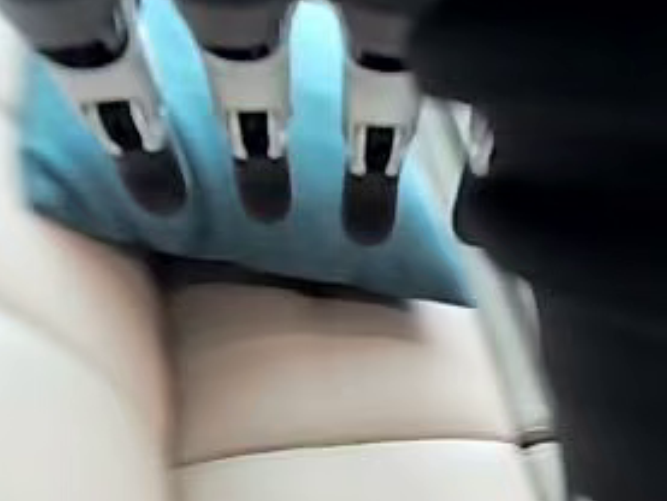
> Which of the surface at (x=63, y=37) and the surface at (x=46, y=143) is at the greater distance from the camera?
The surface at (x=46, y=143).
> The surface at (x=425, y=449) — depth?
~686 mm.
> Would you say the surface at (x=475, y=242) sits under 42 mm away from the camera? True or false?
False.
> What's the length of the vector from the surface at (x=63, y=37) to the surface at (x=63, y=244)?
~474 mm.
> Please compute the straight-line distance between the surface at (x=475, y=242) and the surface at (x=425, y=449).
~649 mm.
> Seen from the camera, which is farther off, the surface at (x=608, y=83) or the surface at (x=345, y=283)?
The surface at (x=345, y=283).
